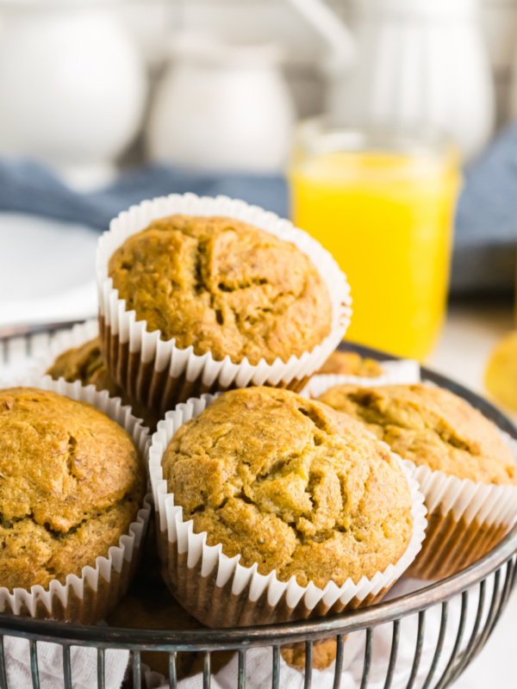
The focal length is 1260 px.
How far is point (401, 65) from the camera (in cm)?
72.9
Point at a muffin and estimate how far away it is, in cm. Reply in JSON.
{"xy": [285, 498], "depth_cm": 33.7}
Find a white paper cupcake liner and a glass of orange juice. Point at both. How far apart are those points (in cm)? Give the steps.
White paper cupcake liner: pixel (239, 583), depth ≈ 33.2 cm
Glass of orange juice: pixel (383, 226), depth ≈ 56.0 cm
Gap in the image plane ≈ 13.0 cm
Depth gap = 56.0 - 33.2 = 22.8 cm
Distance = sqrt(gap in the image plane^2 + depth gap^2) = sqrt(13.0^2 + 22.8^2) = 26.2 cm
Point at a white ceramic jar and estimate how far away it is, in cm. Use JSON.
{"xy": [222, 108], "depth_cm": 76.4}
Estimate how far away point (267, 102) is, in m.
0.778
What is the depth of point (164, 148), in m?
0.791
